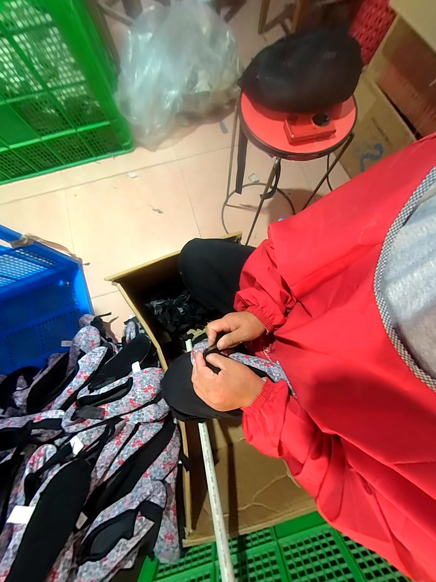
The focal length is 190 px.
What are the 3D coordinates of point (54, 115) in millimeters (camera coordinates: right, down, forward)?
(-714, -768, 848)

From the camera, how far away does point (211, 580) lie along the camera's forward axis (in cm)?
43.9

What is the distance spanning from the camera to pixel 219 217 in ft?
3.27

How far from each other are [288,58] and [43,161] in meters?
1.21

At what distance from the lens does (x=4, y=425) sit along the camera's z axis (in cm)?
52.1

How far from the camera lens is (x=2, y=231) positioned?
1.981 ft

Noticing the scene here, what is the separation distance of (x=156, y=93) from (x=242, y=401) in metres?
1.32

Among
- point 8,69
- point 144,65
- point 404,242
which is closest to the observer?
point 404,242

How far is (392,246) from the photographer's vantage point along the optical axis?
0.22 metres

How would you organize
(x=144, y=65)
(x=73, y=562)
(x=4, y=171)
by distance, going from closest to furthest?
(x=73, y=562), (x=144, y=65), (x=4, y=171)

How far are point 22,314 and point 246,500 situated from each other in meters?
1.15

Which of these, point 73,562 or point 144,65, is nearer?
point 73,562

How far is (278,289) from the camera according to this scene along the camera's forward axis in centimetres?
38.1

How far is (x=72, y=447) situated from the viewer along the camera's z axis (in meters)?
0.47

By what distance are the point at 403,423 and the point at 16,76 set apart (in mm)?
1421

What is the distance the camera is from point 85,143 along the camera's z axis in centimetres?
98.4

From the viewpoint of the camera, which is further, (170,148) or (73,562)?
(170,148)

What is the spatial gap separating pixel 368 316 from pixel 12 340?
1.27 metres

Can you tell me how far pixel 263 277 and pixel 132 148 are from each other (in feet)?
3.77

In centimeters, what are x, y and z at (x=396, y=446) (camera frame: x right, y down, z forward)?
(17.4, 15.1, 18.9)

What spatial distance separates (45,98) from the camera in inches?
31.20

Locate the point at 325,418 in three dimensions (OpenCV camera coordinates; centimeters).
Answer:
(14.6, 17.2, 26.4)

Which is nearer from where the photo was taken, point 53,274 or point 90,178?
point 53,274
